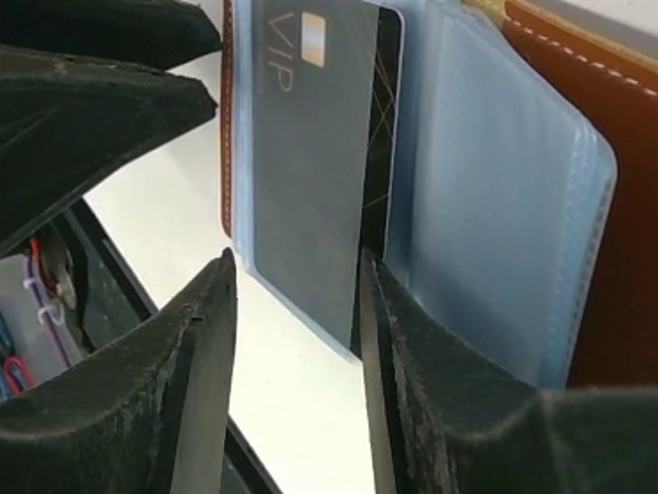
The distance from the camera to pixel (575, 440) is 1.4 inches.
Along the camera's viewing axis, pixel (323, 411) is 8.9 inches out.
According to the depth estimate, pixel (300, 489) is 10.3 inches from the camera.
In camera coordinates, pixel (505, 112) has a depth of 4.4 inches.
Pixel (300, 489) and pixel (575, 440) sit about 9.5 inches from each other.
